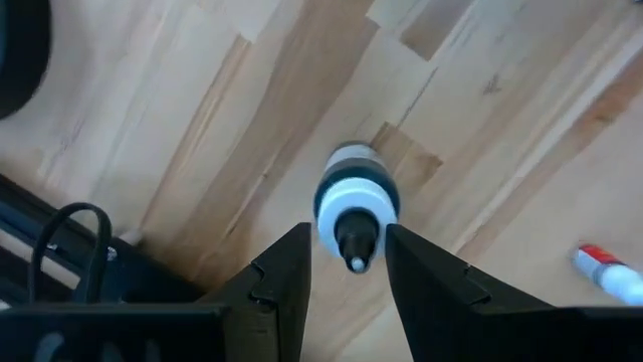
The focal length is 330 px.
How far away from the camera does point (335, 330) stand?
23.9 cm

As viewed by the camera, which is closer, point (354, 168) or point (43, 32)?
point (354, 168)

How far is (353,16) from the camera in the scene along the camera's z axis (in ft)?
0.61

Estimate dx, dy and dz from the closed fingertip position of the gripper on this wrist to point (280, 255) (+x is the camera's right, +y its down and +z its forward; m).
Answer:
(-0.021, -0.002, -0.030)

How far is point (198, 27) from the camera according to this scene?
0.19 m

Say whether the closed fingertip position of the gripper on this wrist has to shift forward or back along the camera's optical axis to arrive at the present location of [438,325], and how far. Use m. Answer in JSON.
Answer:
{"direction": "back", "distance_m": 0.038}

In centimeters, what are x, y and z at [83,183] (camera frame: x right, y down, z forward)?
(-16.8, -0.1, 22.5)

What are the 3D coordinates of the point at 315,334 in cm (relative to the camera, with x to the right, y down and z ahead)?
(-0.6, 11.1, 24.1)

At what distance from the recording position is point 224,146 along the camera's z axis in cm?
21.1

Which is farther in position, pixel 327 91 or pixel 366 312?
pixel 366 312

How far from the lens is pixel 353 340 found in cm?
24.0

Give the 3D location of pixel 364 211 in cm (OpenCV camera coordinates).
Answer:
(1.4, 1.0, 11.7)

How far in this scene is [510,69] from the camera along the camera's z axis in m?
0.19

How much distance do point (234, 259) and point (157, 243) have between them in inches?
2.26

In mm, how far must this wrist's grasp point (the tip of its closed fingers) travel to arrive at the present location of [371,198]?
17

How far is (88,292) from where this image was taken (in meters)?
0.20

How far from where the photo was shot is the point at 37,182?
22.8 cm

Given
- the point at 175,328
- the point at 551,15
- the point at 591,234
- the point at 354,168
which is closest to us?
the point at 175,328

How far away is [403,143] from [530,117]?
2.98 inches

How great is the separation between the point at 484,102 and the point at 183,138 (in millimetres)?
189

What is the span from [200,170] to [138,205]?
55mm

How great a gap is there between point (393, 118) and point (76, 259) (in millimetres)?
235

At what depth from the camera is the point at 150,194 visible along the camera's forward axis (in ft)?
0.73

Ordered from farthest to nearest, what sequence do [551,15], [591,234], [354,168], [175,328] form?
[591,234]
[551,15]
[354,168]
[175,328]

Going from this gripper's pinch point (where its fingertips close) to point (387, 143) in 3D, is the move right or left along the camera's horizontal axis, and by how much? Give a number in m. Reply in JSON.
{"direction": "right", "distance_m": 0.029}

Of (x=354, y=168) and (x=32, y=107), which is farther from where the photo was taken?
(x=32, y=107)
